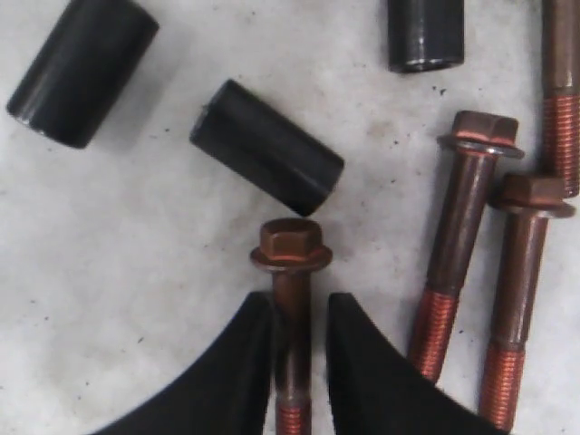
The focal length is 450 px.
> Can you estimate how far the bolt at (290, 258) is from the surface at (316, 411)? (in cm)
5.1 centimetres
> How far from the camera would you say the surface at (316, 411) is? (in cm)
12.6 centimetres
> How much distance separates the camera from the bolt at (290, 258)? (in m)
0.104 metres
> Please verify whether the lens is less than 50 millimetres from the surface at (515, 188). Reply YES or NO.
NO
